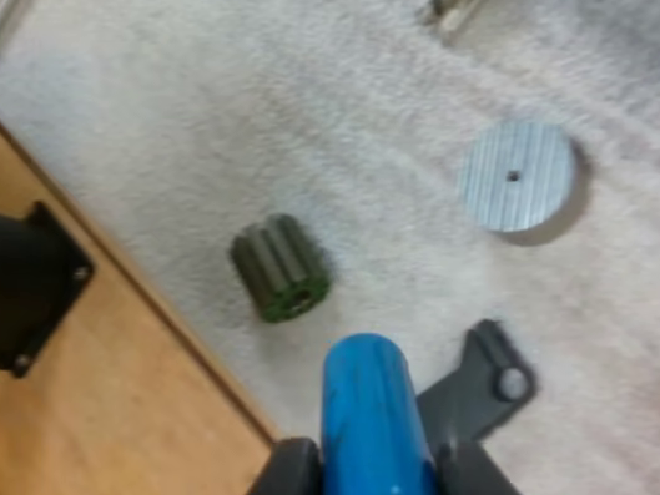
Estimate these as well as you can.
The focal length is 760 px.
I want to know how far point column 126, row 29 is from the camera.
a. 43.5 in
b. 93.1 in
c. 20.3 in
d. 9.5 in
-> c
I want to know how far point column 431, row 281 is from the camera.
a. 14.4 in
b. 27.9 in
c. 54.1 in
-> a
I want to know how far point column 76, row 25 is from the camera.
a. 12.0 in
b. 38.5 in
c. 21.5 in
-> c
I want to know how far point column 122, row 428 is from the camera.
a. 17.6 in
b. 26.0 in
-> a
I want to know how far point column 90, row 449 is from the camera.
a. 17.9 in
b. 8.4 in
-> a
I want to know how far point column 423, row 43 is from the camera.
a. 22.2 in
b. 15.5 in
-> b
